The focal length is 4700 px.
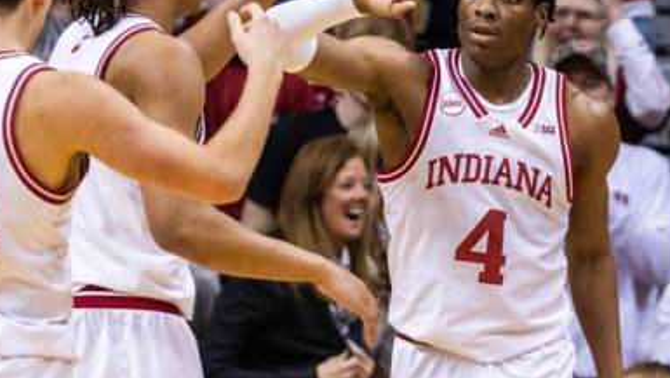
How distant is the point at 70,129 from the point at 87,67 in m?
1.21

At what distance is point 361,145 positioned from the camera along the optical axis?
1993 cm

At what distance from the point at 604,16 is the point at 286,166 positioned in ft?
5.88

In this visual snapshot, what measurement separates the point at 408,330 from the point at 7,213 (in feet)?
9.66

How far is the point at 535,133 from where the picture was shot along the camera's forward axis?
14720 millimetres

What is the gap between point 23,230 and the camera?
12087 millimetres

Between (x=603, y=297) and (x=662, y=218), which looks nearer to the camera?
(x=603, y=297)

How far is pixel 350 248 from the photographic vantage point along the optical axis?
19.6 m

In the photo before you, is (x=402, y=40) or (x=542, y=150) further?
(x=402, y=40)

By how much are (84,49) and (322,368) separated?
5.90 metres

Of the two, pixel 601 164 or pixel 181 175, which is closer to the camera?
pixel 181 175

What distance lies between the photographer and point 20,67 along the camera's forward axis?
39.4 feet

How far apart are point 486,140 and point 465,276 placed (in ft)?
1.41

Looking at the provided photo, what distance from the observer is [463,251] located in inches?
577

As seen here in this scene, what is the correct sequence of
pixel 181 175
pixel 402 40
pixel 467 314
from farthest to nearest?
pixel 402 40, pixel 467 314, pixel 181 175

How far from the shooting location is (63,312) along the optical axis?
40.5ft

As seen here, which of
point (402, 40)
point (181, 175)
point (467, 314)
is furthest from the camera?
point (402, 40)

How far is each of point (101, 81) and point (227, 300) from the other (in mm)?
6830

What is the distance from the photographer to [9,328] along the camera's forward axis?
12116 mm

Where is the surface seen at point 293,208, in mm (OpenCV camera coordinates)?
(-173, 79, 19476)

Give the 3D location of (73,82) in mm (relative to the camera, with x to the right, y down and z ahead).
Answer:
(-656, -267, 11846)

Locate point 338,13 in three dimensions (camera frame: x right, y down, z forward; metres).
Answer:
(0.01, -0.52, 14.04)

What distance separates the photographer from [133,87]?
12.9 m
